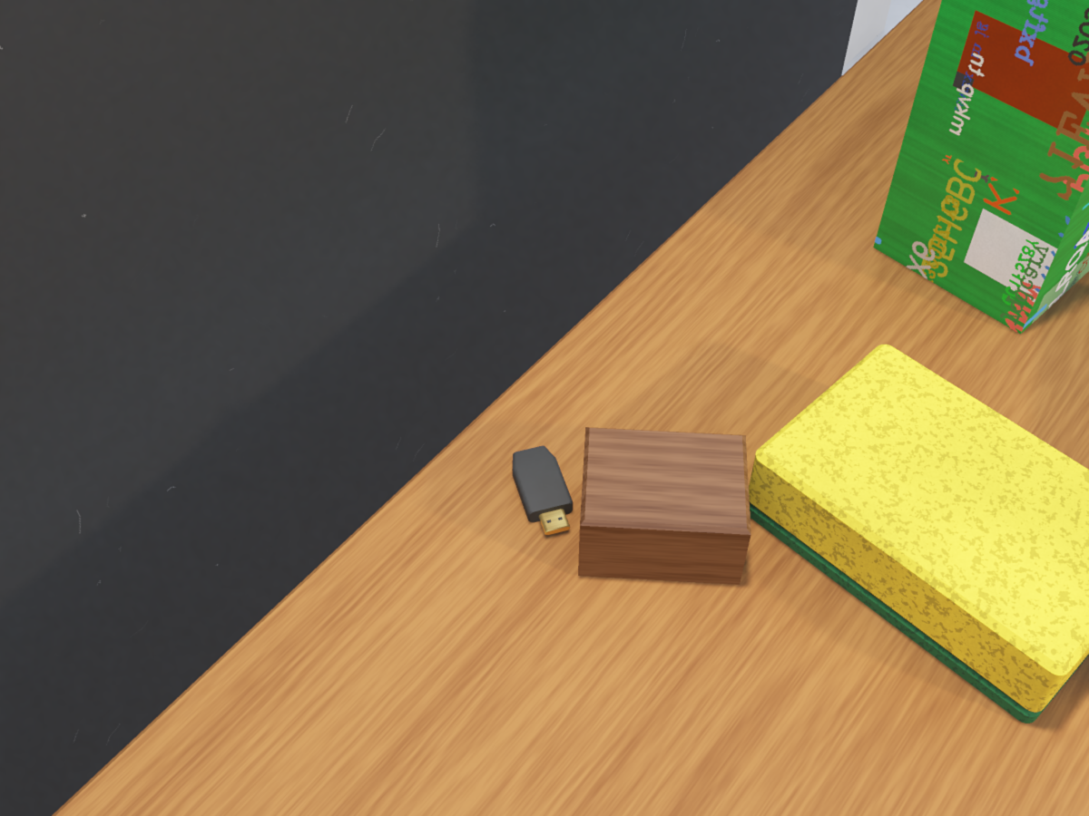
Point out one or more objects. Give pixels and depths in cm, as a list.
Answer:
- plug (542, 489): 37.9 cm
- sponge (938, 524): 34.0 cm

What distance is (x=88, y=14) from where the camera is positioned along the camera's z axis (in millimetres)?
337

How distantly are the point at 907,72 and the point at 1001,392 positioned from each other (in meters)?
0.189

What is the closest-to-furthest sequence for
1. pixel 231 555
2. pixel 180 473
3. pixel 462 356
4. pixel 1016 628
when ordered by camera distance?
1. pixel 1016 628
2. pixel 180 473
3. pixel 231 555
4. pixel 462 356

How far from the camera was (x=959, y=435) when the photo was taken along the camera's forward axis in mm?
361

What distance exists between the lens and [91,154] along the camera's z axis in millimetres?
361

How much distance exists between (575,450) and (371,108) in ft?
0.524

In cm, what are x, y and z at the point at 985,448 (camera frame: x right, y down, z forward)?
(13.1, 1.2, 35.8)

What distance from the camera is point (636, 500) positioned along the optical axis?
0.348 meters

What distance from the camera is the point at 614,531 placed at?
34.5cm

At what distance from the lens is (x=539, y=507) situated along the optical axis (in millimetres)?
374

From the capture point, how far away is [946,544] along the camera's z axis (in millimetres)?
336

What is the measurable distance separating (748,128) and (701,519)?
0.478 metres

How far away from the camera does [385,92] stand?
458 millimetres

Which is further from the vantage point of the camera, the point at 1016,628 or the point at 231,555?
the point at 231,555

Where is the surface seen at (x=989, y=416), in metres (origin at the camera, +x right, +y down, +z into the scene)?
(0.135, 0.003, 0.366)

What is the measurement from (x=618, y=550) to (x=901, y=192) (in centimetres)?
18.1

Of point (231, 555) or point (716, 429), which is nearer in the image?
point (716, 429)
